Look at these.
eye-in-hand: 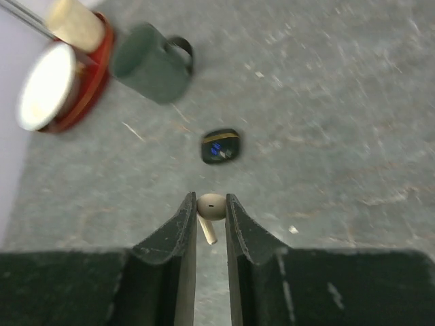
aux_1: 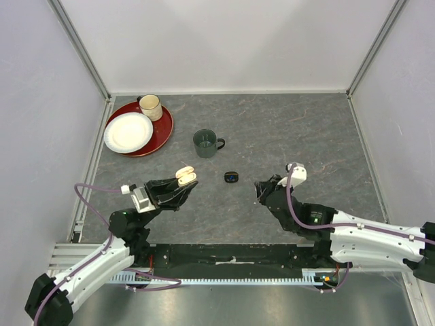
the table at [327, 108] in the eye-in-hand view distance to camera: 29.4 centimetres
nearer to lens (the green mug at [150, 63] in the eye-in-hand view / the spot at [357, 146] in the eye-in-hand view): the spot at [357, 146] in the eye-in-hand view
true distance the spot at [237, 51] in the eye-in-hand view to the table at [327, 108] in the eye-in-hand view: 16.3 centimetres
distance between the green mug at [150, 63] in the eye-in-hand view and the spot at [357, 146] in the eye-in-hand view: 26.6 centimetres
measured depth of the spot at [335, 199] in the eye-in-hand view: 26.5 centimetres
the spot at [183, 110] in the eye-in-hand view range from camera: 40.5 centimetres
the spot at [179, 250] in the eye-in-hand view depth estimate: 7.5 centimetres
